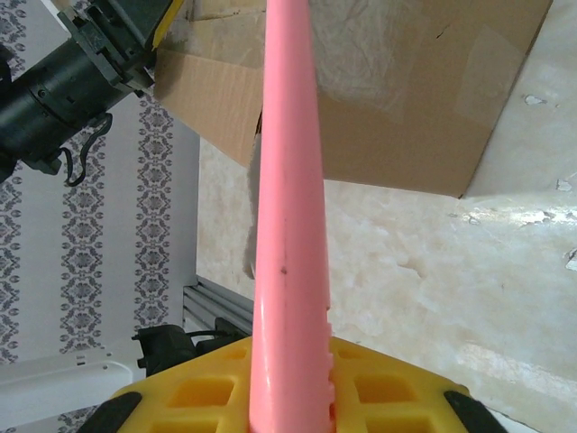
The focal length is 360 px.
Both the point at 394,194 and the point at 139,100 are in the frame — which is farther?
the point at 139,100

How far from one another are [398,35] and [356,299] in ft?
0.769

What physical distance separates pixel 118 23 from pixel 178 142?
1.864 ft

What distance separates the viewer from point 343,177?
0.188m

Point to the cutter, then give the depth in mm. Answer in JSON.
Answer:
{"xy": [288, 207], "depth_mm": 64}

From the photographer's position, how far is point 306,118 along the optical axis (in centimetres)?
7.2

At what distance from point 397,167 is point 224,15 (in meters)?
0.125

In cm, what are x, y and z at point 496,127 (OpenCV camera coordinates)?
(13.5, -6.0, 22.8)

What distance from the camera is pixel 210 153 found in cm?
67.7

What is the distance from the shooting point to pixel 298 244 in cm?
6.2

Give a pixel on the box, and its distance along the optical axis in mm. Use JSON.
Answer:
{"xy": [397, 99], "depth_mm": 178}

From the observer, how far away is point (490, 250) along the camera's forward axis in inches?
9.05

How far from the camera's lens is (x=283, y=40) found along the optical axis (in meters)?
0.079

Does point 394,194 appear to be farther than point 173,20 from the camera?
Yes

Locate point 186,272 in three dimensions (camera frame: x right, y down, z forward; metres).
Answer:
(-0.233, 0.119, 0.805)

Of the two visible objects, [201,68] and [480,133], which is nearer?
[201,68]

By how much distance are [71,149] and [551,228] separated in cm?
75.6

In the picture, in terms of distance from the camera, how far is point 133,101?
73.9 centimetres

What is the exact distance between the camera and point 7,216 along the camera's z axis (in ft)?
2.059
